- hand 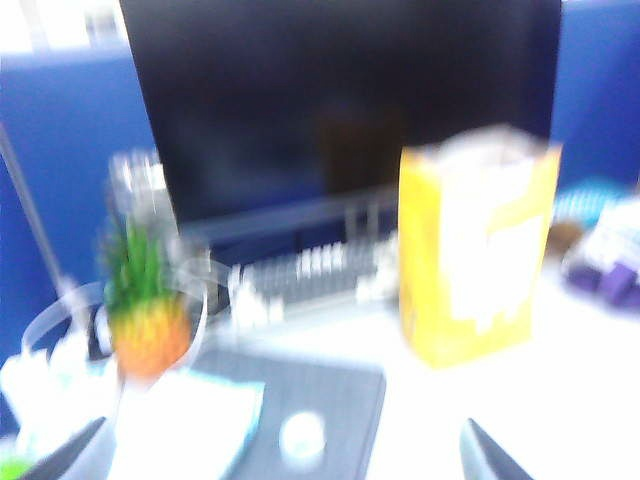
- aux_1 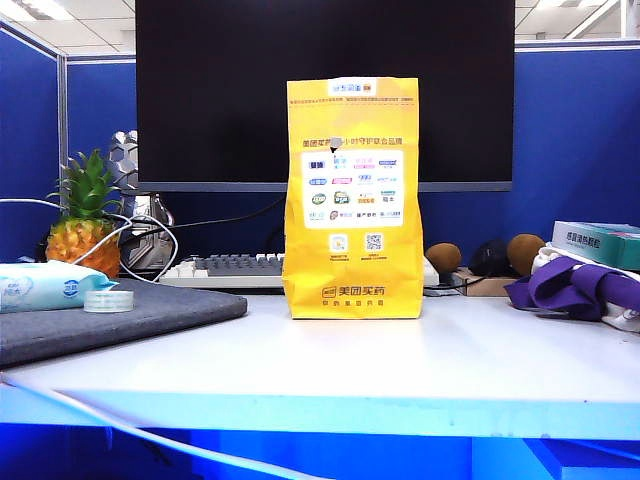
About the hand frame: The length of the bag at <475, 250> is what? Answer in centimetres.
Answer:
~28.9 cm
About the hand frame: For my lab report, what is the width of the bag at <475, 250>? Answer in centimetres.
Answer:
~17.0 cm
